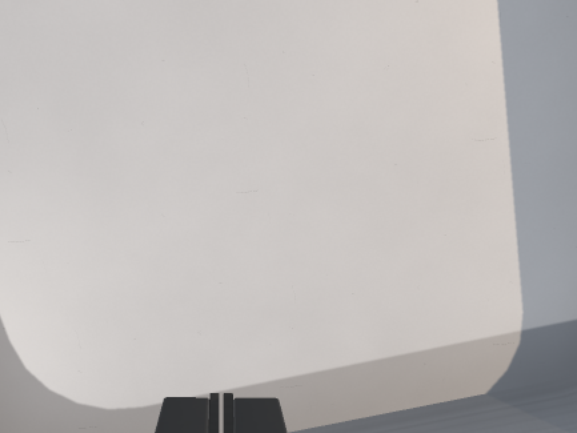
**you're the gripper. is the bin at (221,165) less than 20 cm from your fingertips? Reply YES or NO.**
YES.

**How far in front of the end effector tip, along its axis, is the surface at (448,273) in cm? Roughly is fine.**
12 cm along the approach axis.

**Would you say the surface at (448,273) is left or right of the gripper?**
It's right for the surface at (448,273).

